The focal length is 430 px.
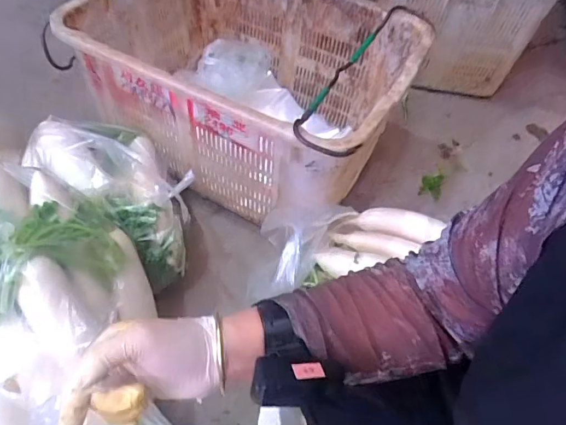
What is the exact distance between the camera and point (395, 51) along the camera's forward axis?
0.941 m

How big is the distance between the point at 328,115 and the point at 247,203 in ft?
1.216

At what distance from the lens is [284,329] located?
14.01 inches

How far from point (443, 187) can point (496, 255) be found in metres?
0.843

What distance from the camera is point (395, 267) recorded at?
414mm

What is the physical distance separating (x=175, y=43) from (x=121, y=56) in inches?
16.45

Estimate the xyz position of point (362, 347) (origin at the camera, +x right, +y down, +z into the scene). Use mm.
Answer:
(67, 115, 372)

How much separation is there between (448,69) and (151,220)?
93.3 cm

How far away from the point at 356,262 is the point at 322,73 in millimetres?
545

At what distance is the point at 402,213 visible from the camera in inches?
33.74

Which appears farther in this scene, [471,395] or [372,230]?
[372,230]

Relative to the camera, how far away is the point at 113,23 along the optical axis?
90.3 centimetres

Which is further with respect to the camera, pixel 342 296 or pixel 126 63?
pixel 126 63

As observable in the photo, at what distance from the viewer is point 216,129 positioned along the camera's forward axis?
780 millimetres

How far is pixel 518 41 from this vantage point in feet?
3.640

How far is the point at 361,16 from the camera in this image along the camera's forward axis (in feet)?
3.140

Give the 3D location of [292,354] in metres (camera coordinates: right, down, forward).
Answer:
(0.007, 0.113, 0.348)

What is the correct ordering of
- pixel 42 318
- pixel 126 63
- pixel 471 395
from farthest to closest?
pixel 126 63 > pixel 42 318 > pixel 471 395

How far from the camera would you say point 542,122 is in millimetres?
1216

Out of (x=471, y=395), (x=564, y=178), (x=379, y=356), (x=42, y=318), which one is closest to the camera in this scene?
(x=564, y=178)

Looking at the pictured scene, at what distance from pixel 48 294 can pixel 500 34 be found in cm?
116.3

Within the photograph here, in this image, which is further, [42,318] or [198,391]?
[42,318]

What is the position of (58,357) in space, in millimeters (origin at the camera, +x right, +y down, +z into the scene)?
(-282, 182, 531)
